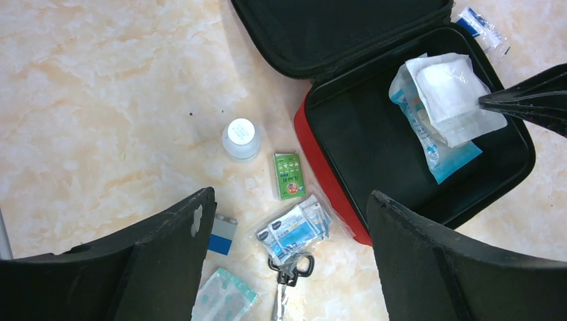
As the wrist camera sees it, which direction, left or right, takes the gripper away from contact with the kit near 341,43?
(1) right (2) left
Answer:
2
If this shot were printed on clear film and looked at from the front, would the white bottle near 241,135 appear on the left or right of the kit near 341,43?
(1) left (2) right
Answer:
1
